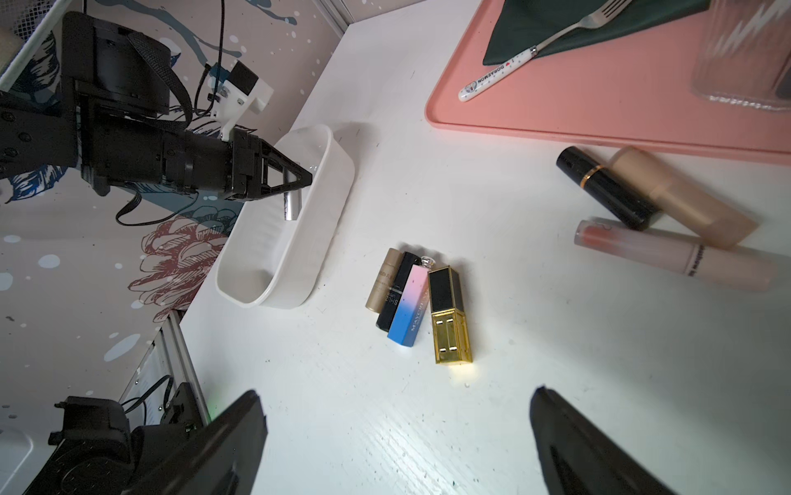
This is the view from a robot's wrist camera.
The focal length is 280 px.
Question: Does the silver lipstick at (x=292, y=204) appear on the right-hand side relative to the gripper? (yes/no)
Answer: no

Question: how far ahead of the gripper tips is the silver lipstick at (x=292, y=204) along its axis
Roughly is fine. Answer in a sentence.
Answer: Measured along the approach axis, the fingertips are short of the silver lipstick at (x=292, y=204) by 30 cm.

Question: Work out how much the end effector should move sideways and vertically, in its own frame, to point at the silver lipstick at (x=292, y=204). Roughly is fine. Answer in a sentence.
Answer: It's 15 cm to the left and 4 cm down in the gripper's frame.

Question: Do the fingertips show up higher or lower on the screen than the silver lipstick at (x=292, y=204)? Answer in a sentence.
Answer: In the picture, the fingertips appear lower than the silver lipstick at (x=292, y=204).

